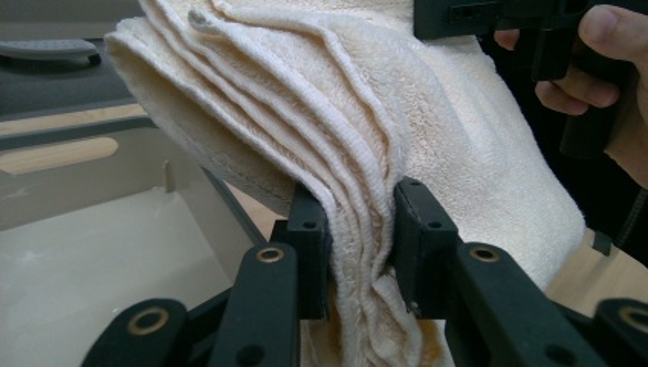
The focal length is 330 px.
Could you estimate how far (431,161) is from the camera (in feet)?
0.365

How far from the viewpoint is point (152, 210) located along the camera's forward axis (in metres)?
0.336

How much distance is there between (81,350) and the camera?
236mm

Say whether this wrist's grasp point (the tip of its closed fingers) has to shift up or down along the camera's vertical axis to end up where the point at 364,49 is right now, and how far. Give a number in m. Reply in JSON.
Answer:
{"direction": "up", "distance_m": 0.047}

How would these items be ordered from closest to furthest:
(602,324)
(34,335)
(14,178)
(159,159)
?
(602,324) → (34,335) → (14,178) → (159,159)

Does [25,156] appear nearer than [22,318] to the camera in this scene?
No

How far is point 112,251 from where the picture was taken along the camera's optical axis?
0.969 feet

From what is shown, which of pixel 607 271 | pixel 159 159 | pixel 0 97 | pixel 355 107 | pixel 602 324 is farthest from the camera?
pixel 0 97

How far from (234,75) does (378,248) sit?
6.0cm

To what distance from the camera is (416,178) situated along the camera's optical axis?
106mm

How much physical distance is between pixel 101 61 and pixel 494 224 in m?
2.012

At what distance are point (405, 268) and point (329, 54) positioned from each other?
63 mm

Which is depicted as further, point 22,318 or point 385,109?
point 22,318

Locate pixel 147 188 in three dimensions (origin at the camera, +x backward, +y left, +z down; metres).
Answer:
(-0.352, 0.188, 0.005)

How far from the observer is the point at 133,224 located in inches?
12.62

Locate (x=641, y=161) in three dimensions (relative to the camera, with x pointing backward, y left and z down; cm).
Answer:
(-22.0, -21.2, -1.5)

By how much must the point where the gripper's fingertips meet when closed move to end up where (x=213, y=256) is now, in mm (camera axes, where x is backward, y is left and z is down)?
(-197, 114, 60)

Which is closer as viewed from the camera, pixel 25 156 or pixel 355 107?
pixel 355 107

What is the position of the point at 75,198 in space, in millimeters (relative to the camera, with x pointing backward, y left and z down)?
(-311, 235, 14)

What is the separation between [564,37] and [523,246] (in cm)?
13.1

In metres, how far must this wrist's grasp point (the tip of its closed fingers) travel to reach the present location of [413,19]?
0.127

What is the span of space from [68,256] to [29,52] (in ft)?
5.489

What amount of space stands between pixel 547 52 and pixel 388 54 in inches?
5.36

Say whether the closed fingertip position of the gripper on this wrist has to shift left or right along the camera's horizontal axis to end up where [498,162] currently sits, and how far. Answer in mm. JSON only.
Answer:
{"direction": "right", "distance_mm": 62}

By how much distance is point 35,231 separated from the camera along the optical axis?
0.293 m

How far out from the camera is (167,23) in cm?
8.9

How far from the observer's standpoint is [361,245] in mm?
91
